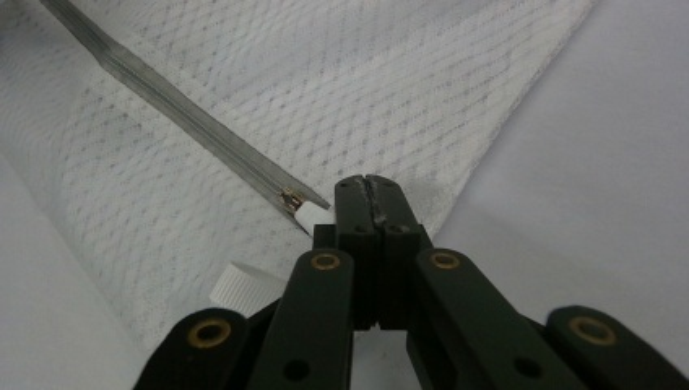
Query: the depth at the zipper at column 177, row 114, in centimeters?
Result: About 15.8cm
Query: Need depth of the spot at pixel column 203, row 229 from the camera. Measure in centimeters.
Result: About 13.6cm
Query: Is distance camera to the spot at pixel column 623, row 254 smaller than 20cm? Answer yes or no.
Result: Yes
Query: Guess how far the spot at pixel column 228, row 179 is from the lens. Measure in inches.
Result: About 5.5in
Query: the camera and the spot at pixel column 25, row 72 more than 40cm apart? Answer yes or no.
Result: No
